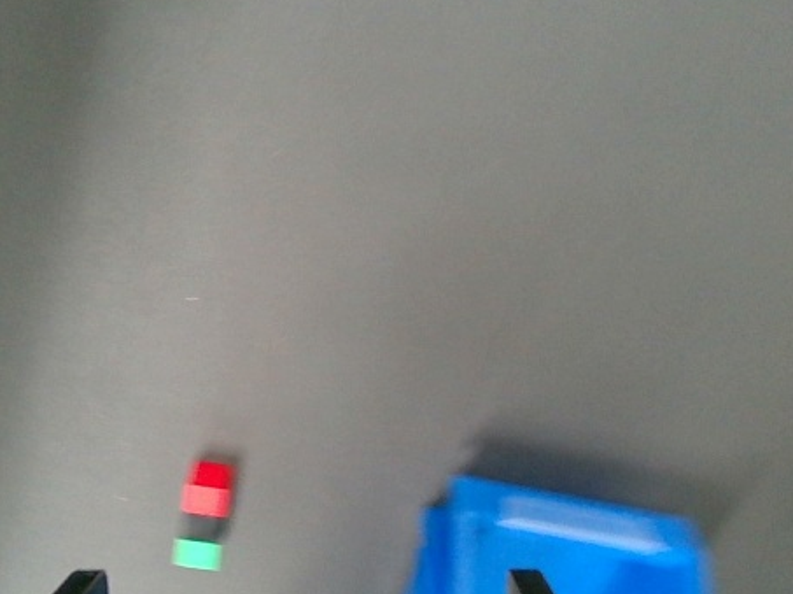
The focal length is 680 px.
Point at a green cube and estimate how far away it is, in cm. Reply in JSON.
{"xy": [191, 554], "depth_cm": 68.9}
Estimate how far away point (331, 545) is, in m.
0.706
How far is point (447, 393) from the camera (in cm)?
62.4
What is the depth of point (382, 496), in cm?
67.8
